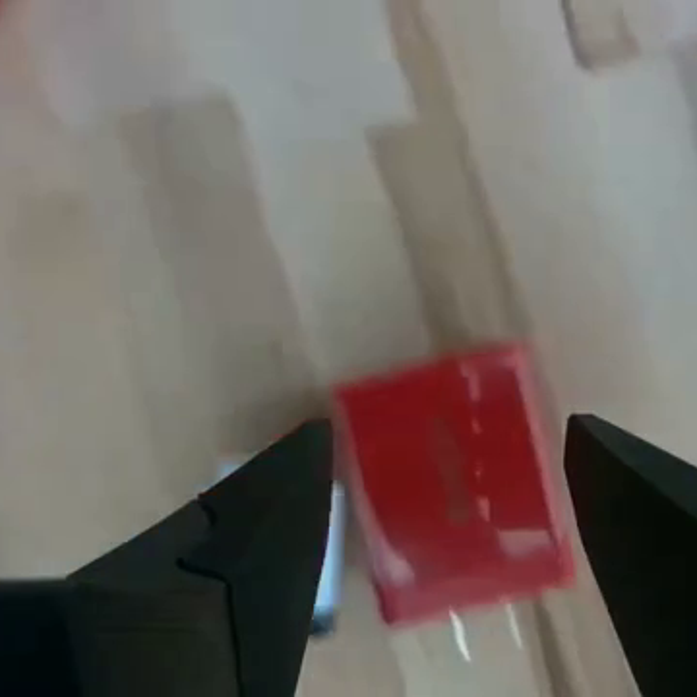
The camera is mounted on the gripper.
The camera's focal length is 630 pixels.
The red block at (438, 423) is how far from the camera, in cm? 13.6cm
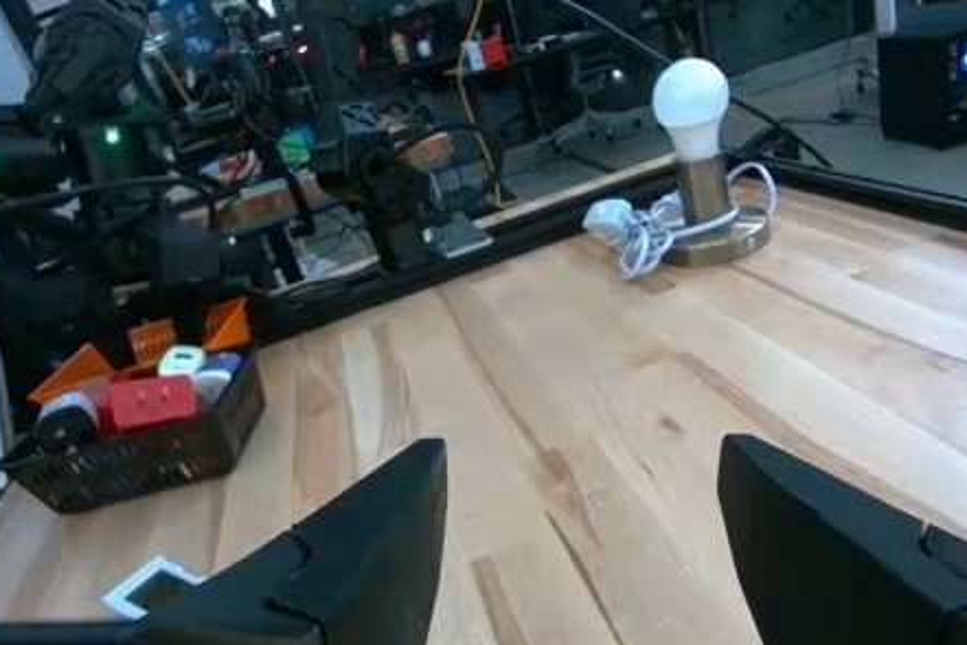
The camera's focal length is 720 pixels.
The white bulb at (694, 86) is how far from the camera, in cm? 57.3cm
